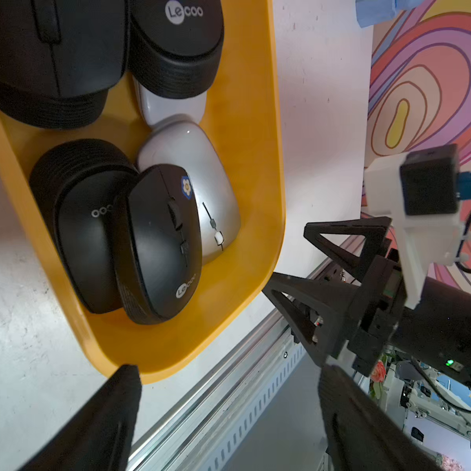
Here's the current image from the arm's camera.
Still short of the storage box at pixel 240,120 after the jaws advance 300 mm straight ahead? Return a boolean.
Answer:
false
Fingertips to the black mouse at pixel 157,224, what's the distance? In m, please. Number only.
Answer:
0.074
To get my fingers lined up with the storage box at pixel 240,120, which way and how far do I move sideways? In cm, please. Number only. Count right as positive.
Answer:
1.1
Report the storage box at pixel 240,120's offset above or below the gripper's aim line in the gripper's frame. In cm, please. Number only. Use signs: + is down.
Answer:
-6.8
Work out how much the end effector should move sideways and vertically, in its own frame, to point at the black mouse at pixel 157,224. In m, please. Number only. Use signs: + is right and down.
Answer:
-0.035, -0.031
